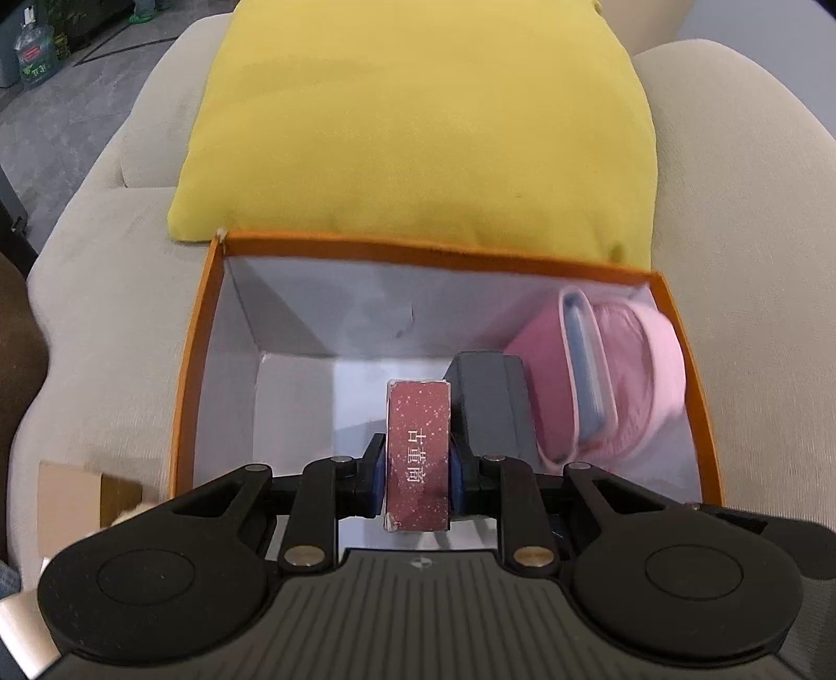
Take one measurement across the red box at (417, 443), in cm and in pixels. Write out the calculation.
Physical span ≈ 5.5 cm
Edges: (417, 531), (418, 381)
Apparent span = √((418 − 417)² + (531 − 381)²) = 150 px
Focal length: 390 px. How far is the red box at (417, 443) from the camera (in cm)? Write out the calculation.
Depth = focal length × physical span ÷ apparent span = 390 × 5.5 ÷ 150 = 14.3 cm
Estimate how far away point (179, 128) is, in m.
0.299
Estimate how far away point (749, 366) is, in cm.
24.3
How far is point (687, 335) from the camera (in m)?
0.307
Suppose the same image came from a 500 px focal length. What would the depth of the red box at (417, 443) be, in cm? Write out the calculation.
Depth = focal length × physical span ÷ apparent span = 500 × 5.5 ÷ 150 = 18.3 cm
